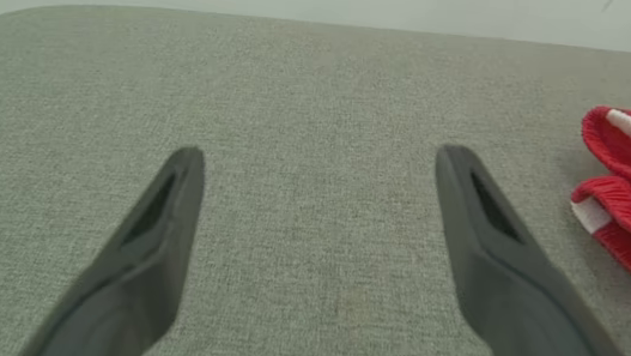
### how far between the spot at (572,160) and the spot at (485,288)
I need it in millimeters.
~244mm

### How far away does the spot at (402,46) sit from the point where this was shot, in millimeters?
~412mm

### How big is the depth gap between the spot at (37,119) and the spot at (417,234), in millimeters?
~56mm

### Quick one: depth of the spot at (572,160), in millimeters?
~301mm

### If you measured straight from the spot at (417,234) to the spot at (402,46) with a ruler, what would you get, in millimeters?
~197mm

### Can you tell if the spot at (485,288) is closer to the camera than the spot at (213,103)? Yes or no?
Yes

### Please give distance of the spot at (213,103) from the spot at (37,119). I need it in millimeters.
~94mm

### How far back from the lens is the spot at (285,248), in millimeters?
~246mm

